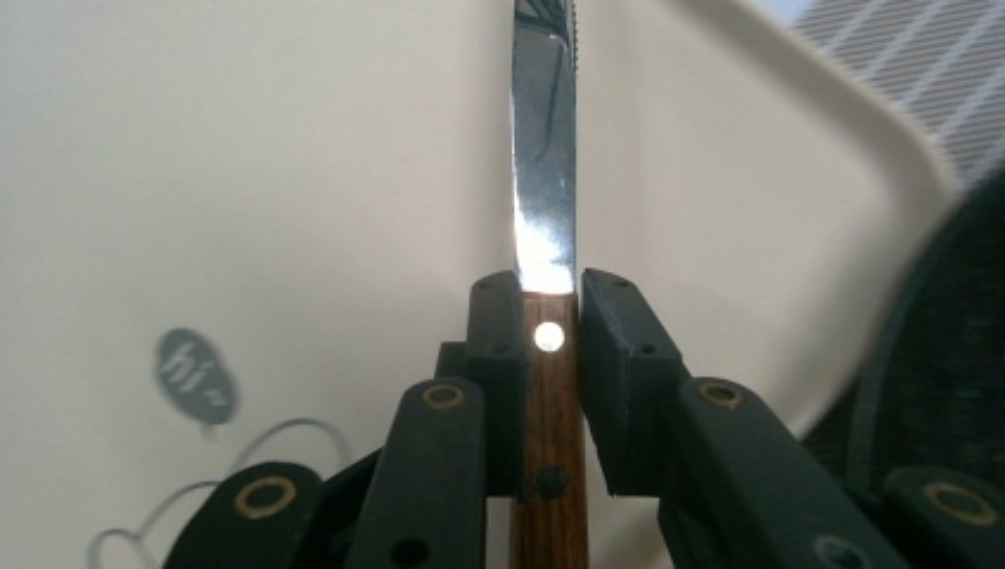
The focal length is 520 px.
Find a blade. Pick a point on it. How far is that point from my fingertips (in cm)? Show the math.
Where the fingertips would meet: pixel (542, 314), depth ~ 11.2 cm
Blade: pixel (541, 96), depth ~ 9.9 cm
Ahead = object depth - fingertip depth = 9.9 - 11.2 = -1.3 cm
Right of the fingertips ~ -0.1 cm
Down from the fingertips ~ -4.3 cm
Total distance = sqrt(ahead**2 + right**2 + down**2) = sqrt((-1.3)**2 + (-0.1)**2 + (-4.3)**2) = 4.5 cm
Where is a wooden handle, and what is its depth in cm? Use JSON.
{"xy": [548, 546], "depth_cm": 8.4}
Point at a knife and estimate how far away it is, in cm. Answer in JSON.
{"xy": [548, 508], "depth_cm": 8.5}
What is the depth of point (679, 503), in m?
0.070
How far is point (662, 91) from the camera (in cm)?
14.9
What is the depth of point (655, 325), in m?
0.082
